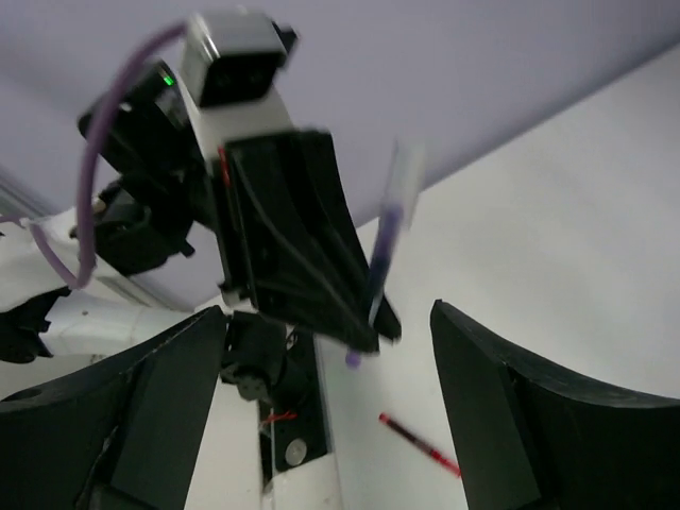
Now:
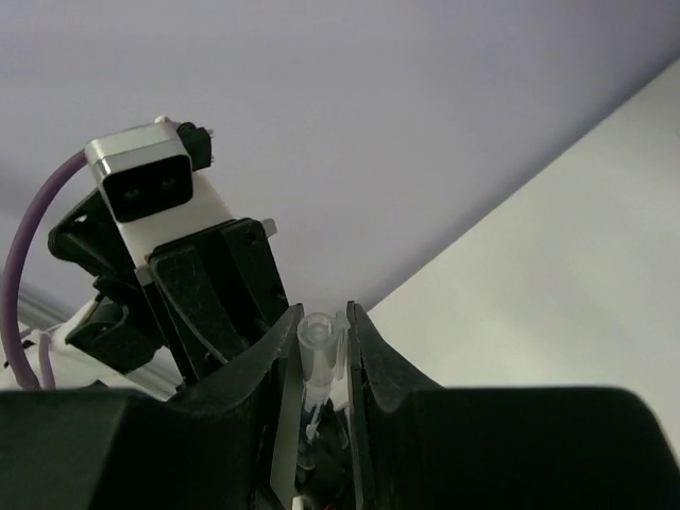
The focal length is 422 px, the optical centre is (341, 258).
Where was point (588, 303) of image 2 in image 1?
[576, 264]
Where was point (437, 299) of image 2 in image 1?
[426, 240]
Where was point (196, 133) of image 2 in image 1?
moved
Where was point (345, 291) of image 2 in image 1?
hidden
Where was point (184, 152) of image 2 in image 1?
moved
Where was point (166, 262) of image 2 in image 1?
moved
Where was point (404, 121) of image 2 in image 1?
[431, 52]
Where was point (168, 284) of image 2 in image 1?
moved
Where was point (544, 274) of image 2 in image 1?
[537, 232]
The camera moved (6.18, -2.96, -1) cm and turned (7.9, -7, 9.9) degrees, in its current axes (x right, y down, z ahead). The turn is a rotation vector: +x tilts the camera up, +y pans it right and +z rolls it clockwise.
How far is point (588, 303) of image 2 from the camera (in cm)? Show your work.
Match in image 1: (576, 264)
Lens distortion: small
With the camera's turn undone = (576, 264) rotated by (-7.9, 7, -9.9) degrees = (653, 276)
Shift in x = 653 - 588 = 65 px
Pixels from centre = 653 - 341 = 312 px
Depth = (focal length * move right - pixels from centre * move ahead) / shift = (422 * 6.18 - 312 * (-1)) / 65 = (2607.96 - (-312)) / 65 = 2919.96 / 65 = 44.9 cm
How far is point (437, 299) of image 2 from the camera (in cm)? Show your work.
Match in image 1: (426, 240)
Lens distortion: small
With the camera's turn undone = (426, 240) rotated by (-7.9, 7, -9.9) degrees = (482, 279)
Shift in x = 482 - 437 = 45 px
Pixels from centre = 482 - 341 = 141 px
Depth = (focal length * move right - pixels from centre * move ahead) / shift = (422 * 6.18 - 141 * (-1)) / 45 = (2607.96 - (-141)) / 45 = 2748.96 / 45 = 61.1 cm
